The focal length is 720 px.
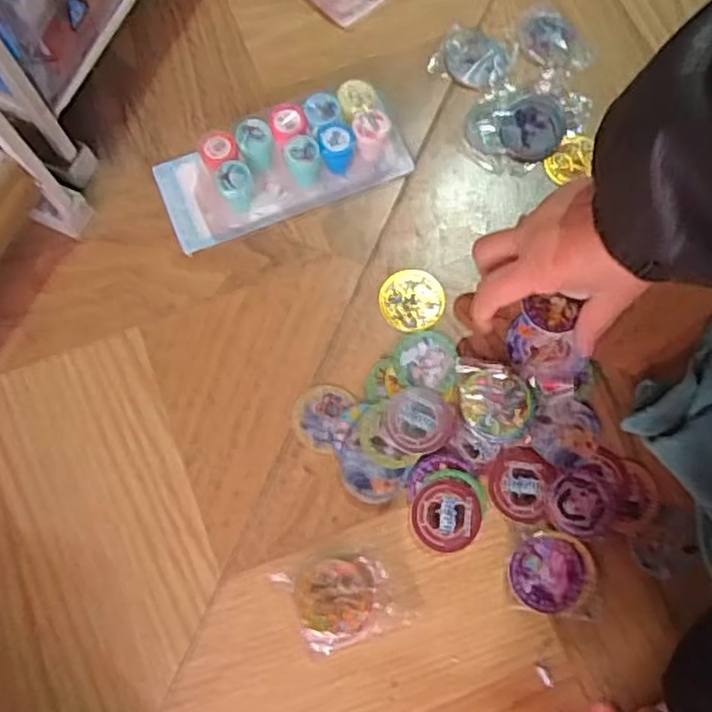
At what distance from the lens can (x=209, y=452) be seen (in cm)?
47.7

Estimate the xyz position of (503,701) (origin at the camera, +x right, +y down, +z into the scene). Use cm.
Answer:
(8.9, 20.9, 43.5)

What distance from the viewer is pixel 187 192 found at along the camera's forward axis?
0.527 m

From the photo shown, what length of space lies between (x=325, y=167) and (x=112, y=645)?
34.9cm

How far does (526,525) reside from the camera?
46.5 centimetres

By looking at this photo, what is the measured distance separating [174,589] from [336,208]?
0.285m

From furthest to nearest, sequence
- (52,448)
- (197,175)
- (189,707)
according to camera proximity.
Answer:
(197,175) > (52,448) > (189,707)

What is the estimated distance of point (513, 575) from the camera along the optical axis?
0.447 metres

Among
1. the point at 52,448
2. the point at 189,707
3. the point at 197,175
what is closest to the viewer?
the point at 189,707

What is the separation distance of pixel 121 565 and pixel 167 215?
24.3cm

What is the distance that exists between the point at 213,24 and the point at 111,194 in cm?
16.6

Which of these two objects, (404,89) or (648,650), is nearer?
(648,650)

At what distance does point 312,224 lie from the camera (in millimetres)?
525

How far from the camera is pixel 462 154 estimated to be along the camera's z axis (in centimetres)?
54.1

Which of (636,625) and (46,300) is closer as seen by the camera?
(636,625)

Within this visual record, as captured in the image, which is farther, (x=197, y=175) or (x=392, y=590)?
(x=197, y=175)

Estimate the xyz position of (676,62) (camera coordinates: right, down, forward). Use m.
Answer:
(0.155, -0.142, 0.348)

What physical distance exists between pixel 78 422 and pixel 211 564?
0.430ft

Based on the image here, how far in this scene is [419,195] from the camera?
1.742ft

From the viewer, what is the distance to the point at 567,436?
1.564 feet

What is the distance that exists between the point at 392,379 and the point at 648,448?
6.86 inches

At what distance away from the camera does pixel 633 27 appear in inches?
22.55

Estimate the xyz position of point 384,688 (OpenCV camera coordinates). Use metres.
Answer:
(0.017, 0.202, 0.436)
